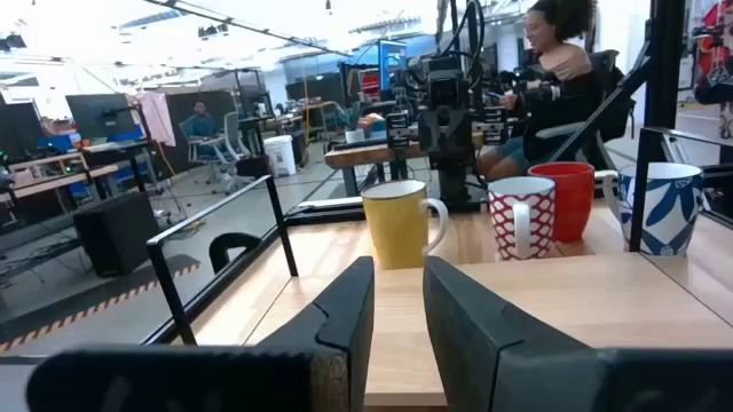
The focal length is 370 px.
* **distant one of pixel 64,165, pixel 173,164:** Pixel 173,164
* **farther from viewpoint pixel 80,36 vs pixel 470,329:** Pixel 80,36
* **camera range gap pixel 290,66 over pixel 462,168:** 13.5 feet
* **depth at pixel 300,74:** 15.8 feet
